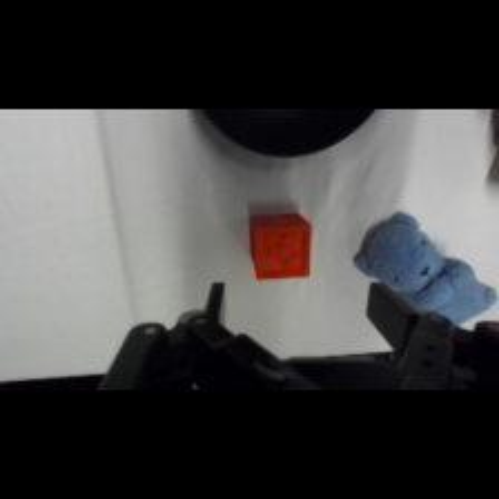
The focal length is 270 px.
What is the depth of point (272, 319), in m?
0.352
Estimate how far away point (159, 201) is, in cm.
29.7
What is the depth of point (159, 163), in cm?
28.3
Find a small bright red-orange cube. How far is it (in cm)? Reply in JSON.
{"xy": [281, 246], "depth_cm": 26.2}
